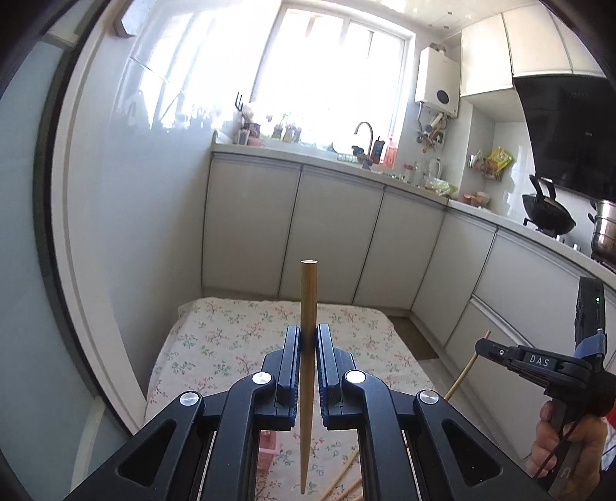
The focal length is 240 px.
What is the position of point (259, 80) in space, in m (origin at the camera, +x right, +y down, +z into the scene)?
(-0.356, -1.365, 1.274)

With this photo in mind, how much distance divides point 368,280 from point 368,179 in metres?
0.52

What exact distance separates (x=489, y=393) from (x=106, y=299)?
1194 millimetres

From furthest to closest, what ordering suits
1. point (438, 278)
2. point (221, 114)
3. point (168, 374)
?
point (438, 278) → point (221, 114) → point (168, 374)

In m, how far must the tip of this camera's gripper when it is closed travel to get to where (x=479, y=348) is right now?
0.21

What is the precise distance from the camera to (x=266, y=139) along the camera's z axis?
4.561 feet

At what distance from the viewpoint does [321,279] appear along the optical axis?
3.922 feet

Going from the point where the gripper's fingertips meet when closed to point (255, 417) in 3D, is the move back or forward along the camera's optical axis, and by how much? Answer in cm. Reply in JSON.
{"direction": "back", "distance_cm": 6.6}

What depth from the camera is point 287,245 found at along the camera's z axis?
109.7 centimetres

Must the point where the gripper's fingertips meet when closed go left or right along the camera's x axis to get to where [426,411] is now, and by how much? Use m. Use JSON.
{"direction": "right", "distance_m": 0.037}

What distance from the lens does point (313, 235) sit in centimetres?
109.3

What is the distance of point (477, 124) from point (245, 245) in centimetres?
176.1

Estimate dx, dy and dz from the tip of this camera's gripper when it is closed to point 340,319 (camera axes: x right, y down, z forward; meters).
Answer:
(0.093, 0.109, 0.554)

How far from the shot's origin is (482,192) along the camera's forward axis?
4.230 feet

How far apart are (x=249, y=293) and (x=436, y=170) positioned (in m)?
1.49

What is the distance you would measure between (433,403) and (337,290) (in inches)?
46.39

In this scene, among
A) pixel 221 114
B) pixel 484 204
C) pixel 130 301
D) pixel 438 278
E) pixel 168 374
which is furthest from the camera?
pixel 484 204

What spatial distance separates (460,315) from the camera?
0.95 m

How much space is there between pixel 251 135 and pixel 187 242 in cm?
92.5

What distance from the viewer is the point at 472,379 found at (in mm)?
796

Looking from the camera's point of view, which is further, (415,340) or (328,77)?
(328,77)

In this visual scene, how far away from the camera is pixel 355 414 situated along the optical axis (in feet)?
0.21

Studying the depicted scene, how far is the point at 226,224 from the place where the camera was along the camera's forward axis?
40.13 inches

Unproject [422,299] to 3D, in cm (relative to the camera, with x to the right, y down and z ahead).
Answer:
(66.2, 16.9, 127.6)

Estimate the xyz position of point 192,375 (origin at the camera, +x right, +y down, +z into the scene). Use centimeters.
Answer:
(-22.8, 20.4, 39.2)

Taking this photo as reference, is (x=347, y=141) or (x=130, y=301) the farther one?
(x=347, y=141)

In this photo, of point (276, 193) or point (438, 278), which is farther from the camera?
point (438, 278)
